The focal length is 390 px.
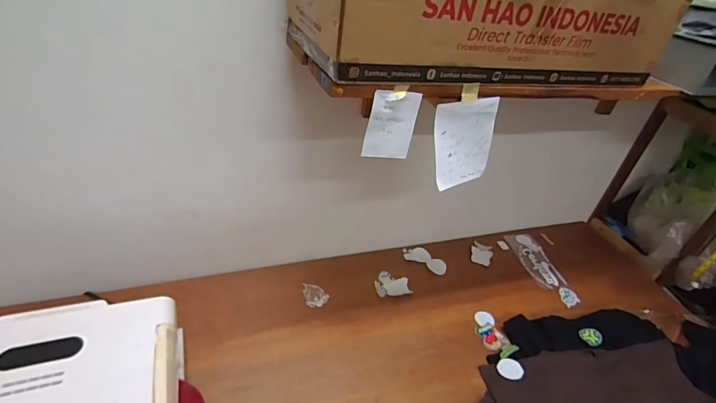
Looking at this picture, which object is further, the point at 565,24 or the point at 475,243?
the point at 475,243

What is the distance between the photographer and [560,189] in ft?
4.82

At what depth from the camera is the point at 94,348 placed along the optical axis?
68.4cm

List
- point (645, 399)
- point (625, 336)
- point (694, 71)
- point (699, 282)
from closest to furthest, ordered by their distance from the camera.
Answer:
1. point (694, 71)
2. point (645, 399)
3. point (625, 336)
4. point (699, 282)

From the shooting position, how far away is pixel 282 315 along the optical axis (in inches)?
39.87

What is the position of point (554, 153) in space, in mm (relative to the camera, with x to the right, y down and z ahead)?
(717, -176, 1422)

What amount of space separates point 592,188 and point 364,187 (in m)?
0.91

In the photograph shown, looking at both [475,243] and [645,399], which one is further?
[475,243]

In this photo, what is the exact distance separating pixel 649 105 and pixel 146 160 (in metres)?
1.52

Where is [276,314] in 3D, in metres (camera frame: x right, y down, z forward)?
(-0.212, 0.295, 1.012)

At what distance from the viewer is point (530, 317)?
1082mm

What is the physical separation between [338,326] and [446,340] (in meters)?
0.28

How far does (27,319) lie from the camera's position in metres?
0.71

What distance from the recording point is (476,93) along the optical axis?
2.025 feet

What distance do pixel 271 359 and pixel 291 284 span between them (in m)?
0.23

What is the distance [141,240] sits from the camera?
102.9 cm

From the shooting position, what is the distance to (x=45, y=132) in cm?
80.0

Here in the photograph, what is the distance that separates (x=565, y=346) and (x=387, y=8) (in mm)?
954

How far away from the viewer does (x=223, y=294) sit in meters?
1.04

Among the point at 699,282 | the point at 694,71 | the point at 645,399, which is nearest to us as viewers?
the point at 694,71

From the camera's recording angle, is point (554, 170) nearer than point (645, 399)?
No

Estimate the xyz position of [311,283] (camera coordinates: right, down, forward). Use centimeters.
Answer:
(-13.3, 23.3, 110.2)

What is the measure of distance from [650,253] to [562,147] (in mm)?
458
